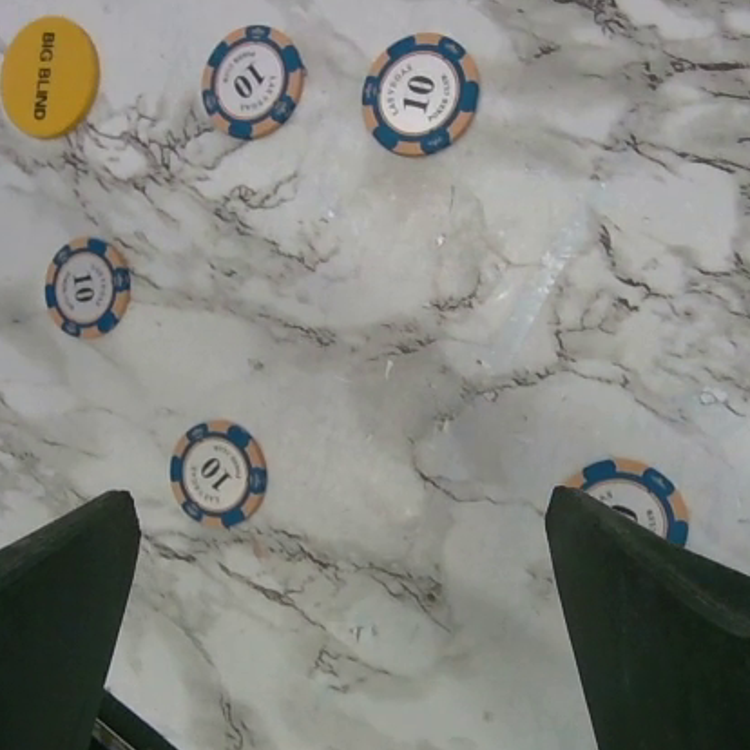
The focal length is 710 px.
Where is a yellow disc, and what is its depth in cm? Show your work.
Pixel: (49, 75)
Edge pixels: (49, 17), (49, 136)
Size in the image = 136 - 17 = 119 px
True size: about 4.8 cm
Distance from the camera = focal length * true size / size in the image = 710 * 4.8 / 119 = 28.6 cm
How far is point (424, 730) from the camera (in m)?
0.246
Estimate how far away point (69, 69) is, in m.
0.281
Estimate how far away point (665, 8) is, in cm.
21.3
